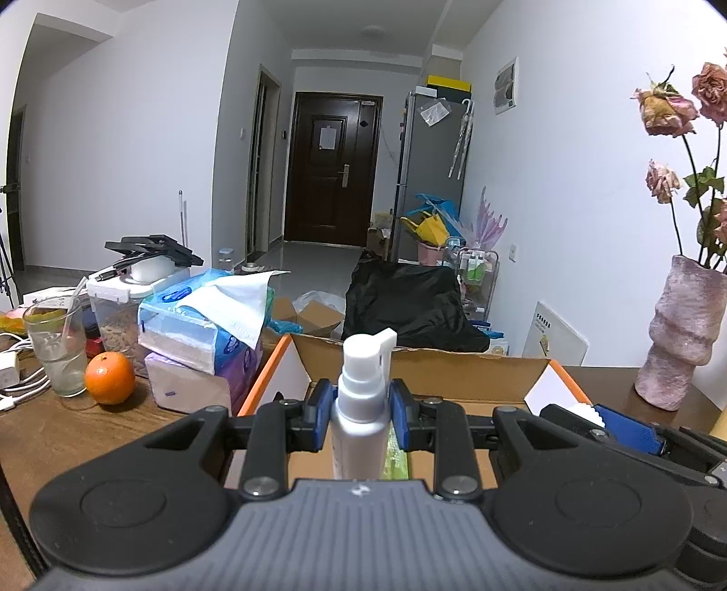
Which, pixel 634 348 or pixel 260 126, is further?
pixel 260 126

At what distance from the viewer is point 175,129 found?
2.118 meters

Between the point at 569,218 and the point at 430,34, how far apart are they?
120.51 inches

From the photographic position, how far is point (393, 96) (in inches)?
156.38

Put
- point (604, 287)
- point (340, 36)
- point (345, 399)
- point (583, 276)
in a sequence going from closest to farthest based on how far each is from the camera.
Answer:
point (345, 399)
point (604, 287)
point (583, 276)
point (340, 36)

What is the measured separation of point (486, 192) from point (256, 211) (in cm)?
252.8

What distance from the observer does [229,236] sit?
284.3cm

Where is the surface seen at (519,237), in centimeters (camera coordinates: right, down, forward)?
(82.9, -35.1, 164.4)

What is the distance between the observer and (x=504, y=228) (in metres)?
1.840

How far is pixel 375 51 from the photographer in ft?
11.506

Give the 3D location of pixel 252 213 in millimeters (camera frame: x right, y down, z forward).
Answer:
(-1181, -971, 3454)

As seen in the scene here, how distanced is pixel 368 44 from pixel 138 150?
9.676ft

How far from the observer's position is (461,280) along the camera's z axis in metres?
1.896

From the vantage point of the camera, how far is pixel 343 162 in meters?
4.342

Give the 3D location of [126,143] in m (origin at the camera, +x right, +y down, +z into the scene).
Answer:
(-1.977, -1.340, 2.115)

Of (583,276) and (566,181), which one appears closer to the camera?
(583,276)

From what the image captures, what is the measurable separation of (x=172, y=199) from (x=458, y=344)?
2353 mm

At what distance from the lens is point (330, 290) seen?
2.977 m

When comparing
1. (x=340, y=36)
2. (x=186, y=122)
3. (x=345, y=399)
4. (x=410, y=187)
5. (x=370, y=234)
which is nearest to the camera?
(x=345, y=399)

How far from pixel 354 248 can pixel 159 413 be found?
4.315 metres

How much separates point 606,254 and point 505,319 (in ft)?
2.774

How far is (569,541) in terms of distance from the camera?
0.123 feet
